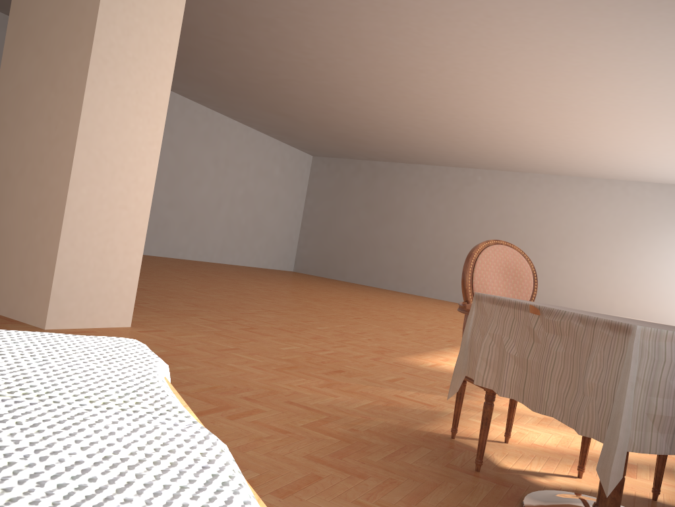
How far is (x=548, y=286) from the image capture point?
52.8 feet

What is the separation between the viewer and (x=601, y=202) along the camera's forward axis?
15.6m

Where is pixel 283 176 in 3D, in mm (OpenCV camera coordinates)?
(-1719, -2684, 18699)

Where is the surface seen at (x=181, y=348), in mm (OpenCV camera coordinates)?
(-964, 545, 3615)

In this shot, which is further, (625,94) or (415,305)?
(415,305)

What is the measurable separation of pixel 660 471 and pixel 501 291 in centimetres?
94

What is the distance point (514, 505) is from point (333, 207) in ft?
58.1

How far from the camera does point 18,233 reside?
12.1 ft

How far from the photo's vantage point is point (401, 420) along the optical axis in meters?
2.81

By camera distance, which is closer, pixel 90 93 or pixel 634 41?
pixel 90 93

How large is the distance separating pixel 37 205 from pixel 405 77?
25.4 ft

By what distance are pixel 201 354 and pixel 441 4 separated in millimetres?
5626

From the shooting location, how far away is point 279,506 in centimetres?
165

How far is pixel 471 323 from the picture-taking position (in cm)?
213

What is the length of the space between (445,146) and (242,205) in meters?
6.07

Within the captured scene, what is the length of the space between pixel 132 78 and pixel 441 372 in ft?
9.75

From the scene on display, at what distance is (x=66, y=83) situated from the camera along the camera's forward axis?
11.7 feet

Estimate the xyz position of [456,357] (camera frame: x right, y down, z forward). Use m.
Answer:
(1.09, 0.89, 5.37)

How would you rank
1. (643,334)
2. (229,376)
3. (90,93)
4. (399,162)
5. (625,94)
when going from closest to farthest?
1. (643,334)
2. (229,376)
3. (90,93)
4. (625,94)
5. (399,162)

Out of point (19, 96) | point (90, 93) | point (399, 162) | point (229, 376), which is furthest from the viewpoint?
point (399, 162)

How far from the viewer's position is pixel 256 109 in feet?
47.4

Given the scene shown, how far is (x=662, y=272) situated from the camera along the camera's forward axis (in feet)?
48.6

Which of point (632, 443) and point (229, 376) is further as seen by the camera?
point (229, 376)
